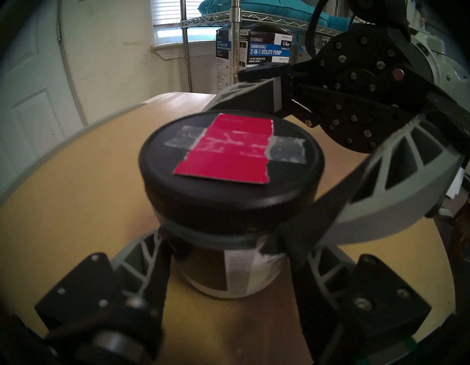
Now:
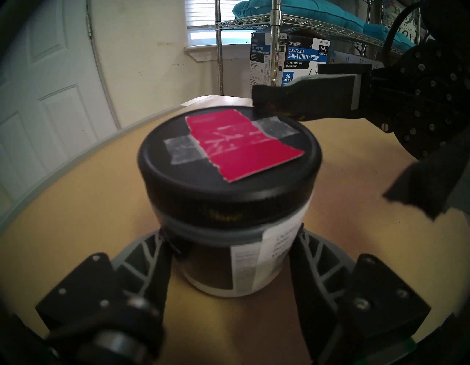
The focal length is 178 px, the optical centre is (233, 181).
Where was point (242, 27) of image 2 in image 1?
[208, 24]
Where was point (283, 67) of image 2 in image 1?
[246, 63]
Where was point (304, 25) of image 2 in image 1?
[265, 21]
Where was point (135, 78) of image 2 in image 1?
[102, 78]
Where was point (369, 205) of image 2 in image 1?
hidden
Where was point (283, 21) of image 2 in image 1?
[242, 18]
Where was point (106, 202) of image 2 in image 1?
[64, 194]
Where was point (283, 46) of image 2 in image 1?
[245, 42]
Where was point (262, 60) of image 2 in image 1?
[227, 57]
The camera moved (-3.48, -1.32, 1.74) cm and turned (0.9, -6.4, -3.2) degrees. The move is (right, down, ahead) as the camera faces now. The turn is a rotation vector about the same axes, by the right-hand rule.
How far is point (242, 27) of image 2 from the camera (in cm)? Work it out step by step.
Match in image 1: (208, 24)
Lens distortion: too large to triangulate
Estimated depth ≈ 57.9 cm
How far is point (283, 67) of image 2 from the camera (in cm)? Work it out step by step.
Match in image 1: (246, 63)
Lens distortion: too large to triangulate
Estimated depth ≈ 55.5 cm
